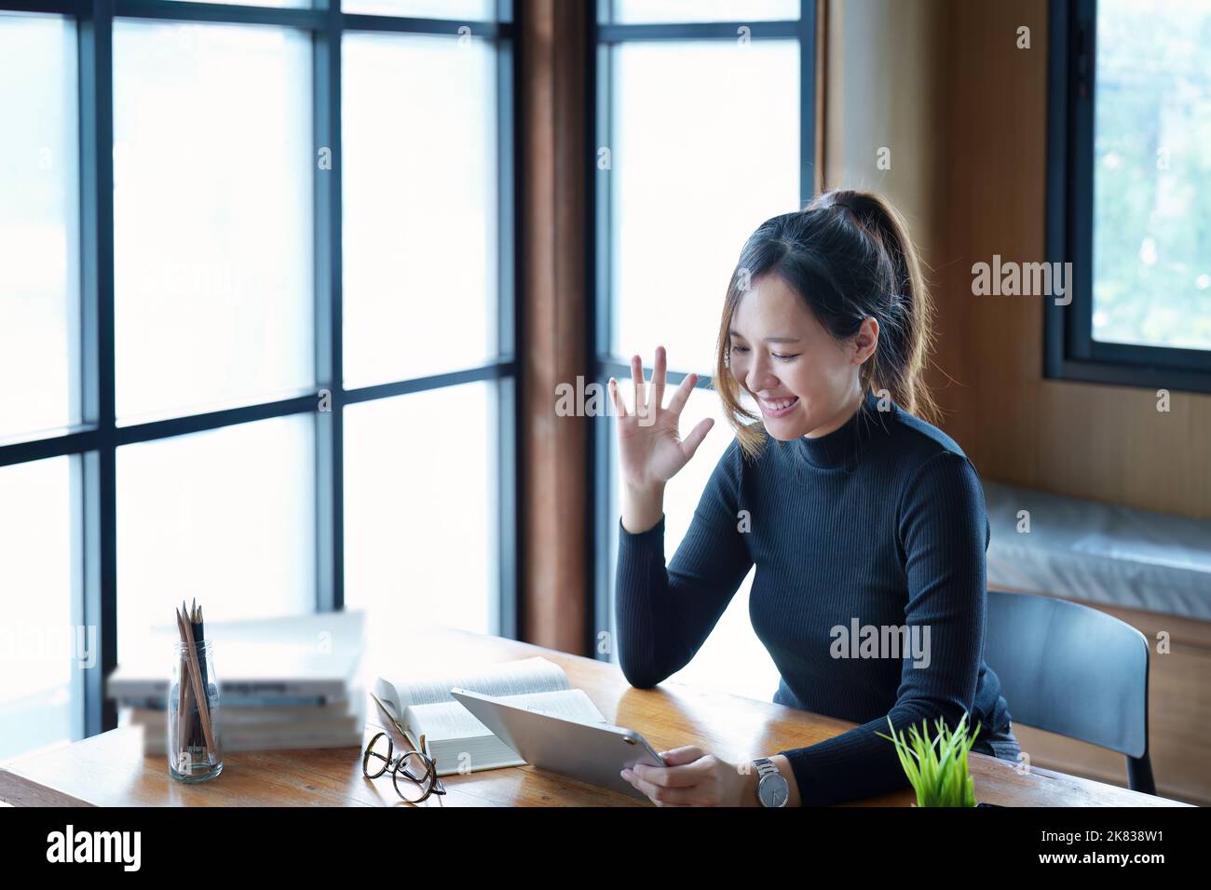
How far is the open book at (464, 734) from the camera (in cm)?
190.6
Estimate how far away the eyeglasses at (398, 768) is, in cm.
173.1
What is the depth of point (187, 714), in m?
1.701
